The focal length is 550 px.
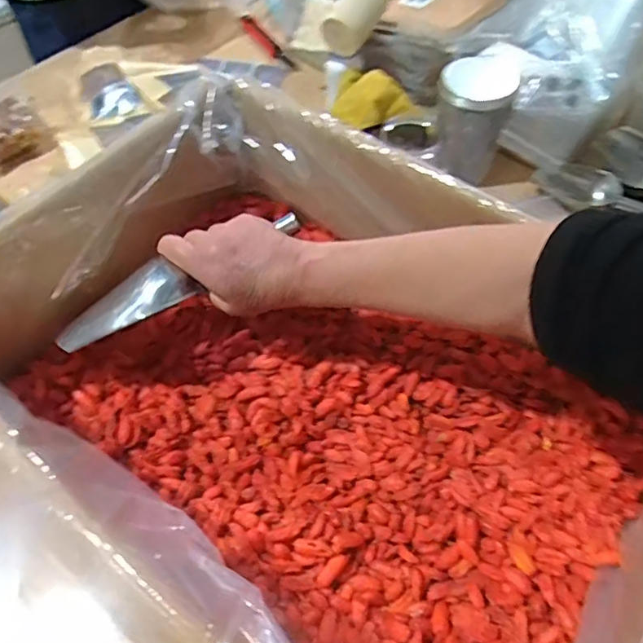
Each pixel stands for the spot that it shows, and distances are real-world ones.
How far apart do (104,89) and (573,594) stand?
97.7cm

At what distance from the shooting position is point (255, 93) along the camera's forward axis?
530 mm

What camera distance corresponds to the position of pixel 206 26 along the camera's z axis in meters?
1.105

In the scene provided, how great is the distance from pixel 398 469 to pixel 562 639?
16.9 centimetres

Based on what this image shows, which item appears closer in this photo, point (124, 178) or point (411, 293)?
point (411, 293)

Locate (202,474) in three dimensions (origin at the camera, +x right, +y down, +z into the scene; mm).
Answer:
(-102, 133, 468)

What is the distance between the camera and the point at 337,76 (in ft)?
2.906

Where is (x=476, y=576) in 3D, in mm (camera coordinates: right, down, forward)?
(117, 194, 401)

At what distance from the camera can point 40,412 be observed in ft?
1.581

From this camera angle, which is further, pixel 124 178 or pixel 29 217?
pixel 124 178

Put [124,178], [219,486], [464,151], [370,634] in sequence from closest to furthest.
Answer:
[370,634] < [219,486] < [124,178] < [464,151]

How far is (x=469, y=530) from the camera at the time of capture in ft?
1.362

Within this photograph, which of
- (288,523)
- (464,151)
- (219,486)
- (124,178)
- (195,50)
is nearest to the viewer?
(288,523)

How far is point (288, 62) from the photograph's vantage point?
1049 mm

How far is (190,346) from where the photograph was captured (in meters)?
0.561

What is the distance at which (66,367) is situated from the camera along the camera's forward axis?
0.517 meters

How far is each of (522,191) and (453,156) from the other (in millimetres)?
118

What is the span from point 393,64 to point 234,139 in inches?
18.90

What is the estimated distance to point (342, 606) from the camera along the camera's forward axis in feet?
1.293

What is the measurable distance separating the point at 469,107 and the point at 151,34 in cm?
73.0

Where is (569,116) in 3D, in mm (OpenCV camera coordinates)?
(333, -274, 737)

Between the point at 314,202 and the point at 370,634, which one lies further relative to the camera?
the point at 314,202

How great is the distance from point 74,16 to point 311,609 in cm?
118.2
